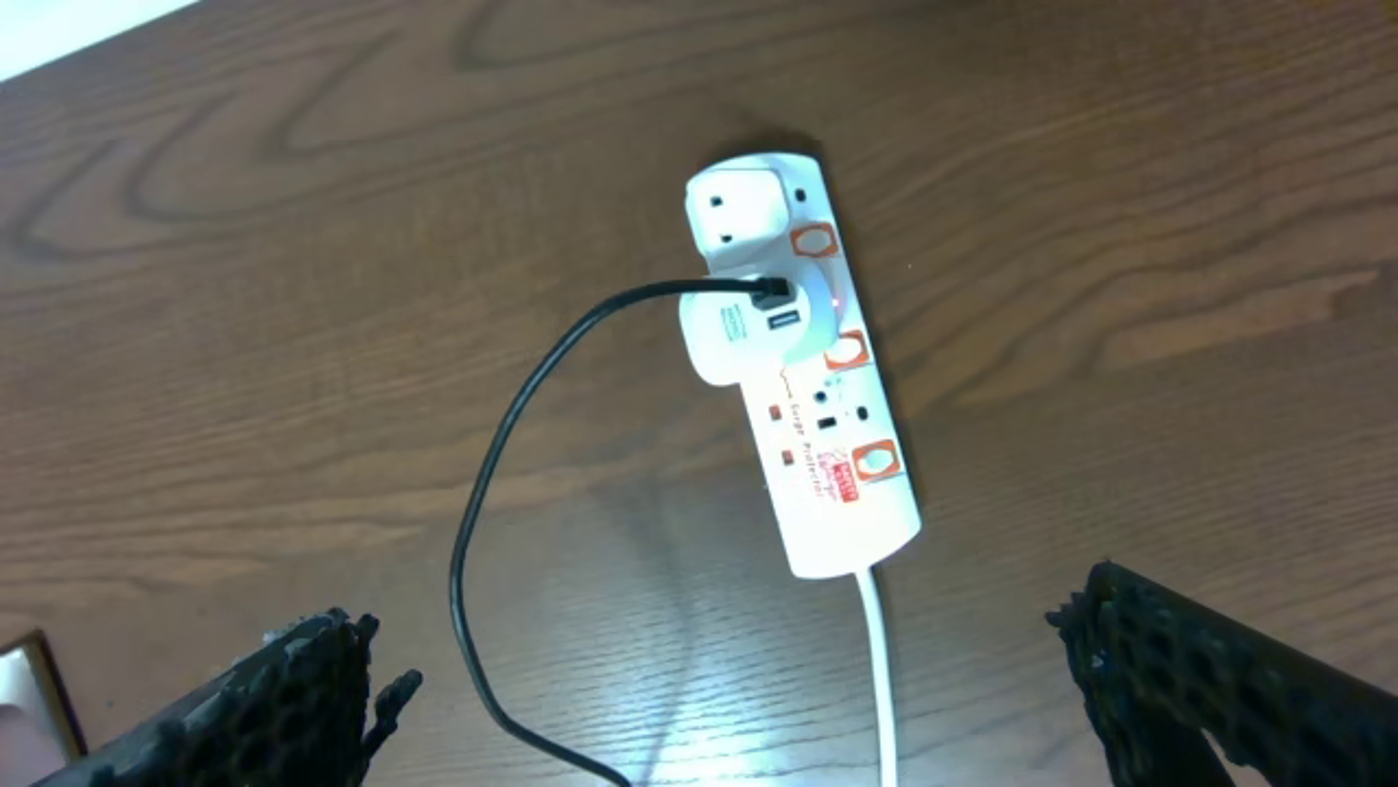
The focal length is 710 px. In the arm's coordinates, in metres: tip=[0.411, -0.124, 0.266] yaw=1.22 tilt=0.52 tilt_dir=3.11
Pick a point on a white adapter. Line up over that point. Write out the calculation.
White adapter: at (783, 348)
Where the gripper would land: (786, 494)
Offset right in the image ≈ 0.001 m
Offset up in the image ≈ 0.065 m
Image right, in the arm's axes = (cos(yaw), sin(yaw)) = (cos(1.22), sin(1.22)) = (0.344, 0.939)
Image up, in the arm's axes = (-sin(yaw), cos(yaw)) = (-0.939, 0.344)
Move = offset right × image right + offset up × image up = 0.001 × (0.344, 0.939) + 0.065 × (-0.939, 0.344) = (-0.061, 0.023) m
New position = tip + move = (0.411, -0.124) + (-0.061, 0.023) = (0.350, -0.101) m
Length of the move = √((-0.061)² + 0.023²) = 0.065 m
Already lined up (within 0.02 m)? 0.065 ≥ 0.02, so no
